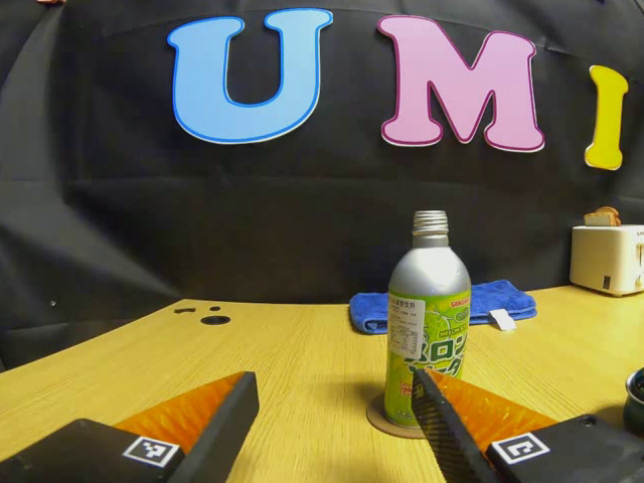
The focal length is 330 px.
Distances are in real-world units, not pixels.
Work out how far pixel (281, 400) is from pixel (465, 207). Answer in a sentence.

They're about 18 in apart.

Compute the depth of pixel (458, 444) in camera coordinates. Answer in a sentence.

The camera is 3 in from pixel (458, 444).

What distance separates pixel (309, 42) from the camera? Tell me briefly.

19 in from the camera.

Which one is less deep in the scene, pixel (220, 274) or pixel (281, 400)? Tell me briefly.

Going with pixel (281, 400).

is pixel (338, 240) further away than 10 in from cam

yes

